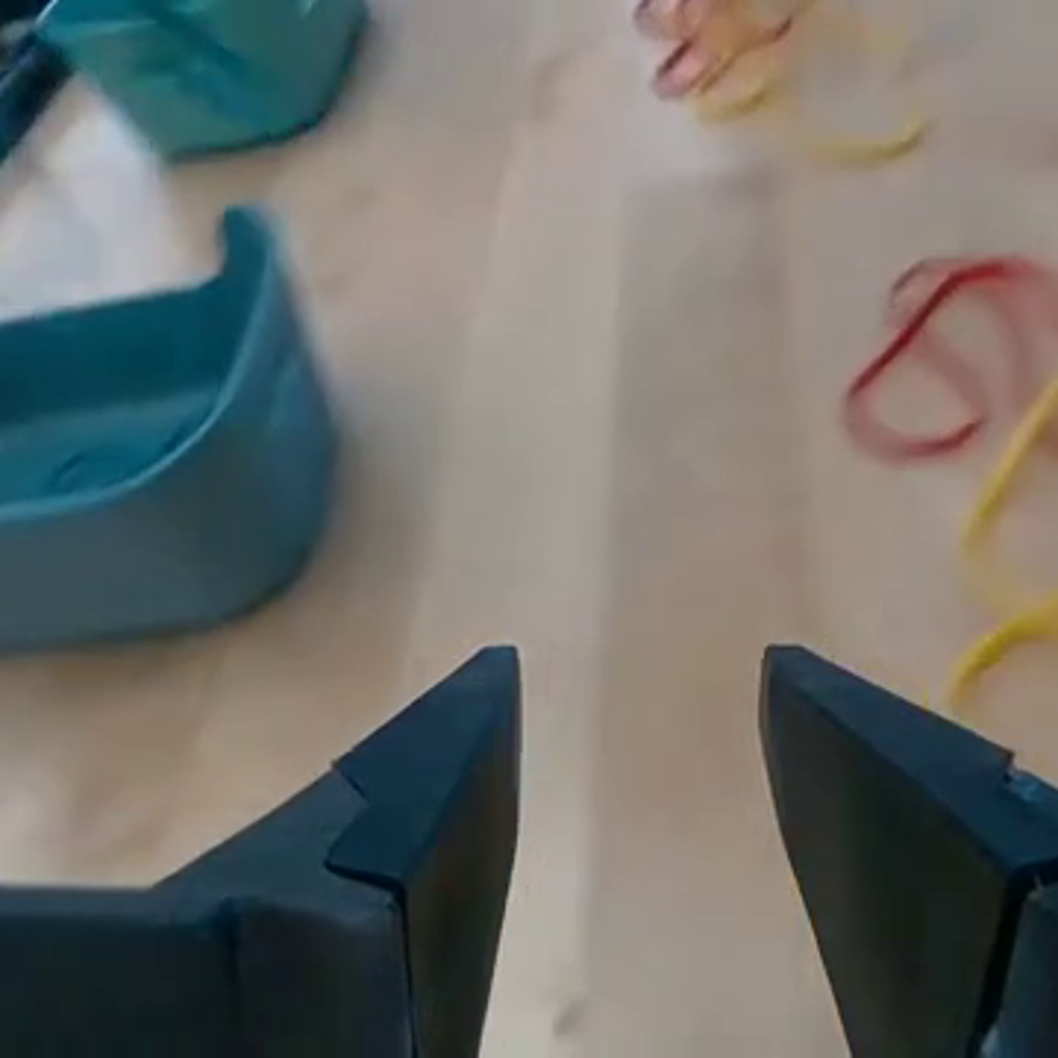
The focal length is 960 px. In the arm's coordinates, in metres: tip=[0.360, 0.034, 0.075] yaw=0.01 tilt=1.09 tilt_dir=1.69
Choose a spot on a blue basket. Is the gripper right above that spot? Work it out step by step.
Blue basket: at (77, 545)
Going straight down, the gripper lands at: (717, 943)
Error right in the image ≈ -0.121 m
Error up in the image ≈ 0.073 m
Image right, in the arm's axes = (cos(yaw), sin(yaw)) = (cos(0.01), sin(0.01)) = (1.000, 0.010)
Image up, in the arm's axes = (-sin(yaw), cos(yaw)) = (-0.010, 1.000)
Move = error right × image right + error up × image up = -0.121 × (1.000, 0.010) + 0.073 × (-0.010, 1.000) = (-0.122, 0.072) m
Target = tip + move = (0.360, 0.034) + (-0.122, 0.072) = (0.238, 0.106) m
Distance to move = √((-0.122)² + 0.072²) = 0.142 m
Lined up (within 0.02 m)? 0.142 ≥ 0.02, so no
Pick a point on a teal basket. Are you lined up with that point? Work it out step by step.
Teal basket: at (216, 72)
Going straight down, the gripper lands at: (717, 943)
Error right in the image ≈ -0.151 m
Error up in the image ≈ 0.317 m
Image right, in the arm's axes = (cos(yaw), sin(yaw)) = (cos(0.01), sin(0.01)) = (1.000, 0.010)
Image up, in the arm's axes = (-sin(yaw), cos(yaw)) = (-0.010, 1.000)
Move = error right × image right + error up × image up = -0.151 × (1.000, 0.010) + 0.317 × (-0.010, 1.000) = (-0.154, 0.315) m
Target = tip + move = (0.360, 0.034) + (-0.154, 0.315) = (0.206, 0.349) m
Distance to move = √((-0.154)² + 0.315²) = 0.351 m
Lined up (within 0.02 m)? 0.351 ≥ 0.02, so no
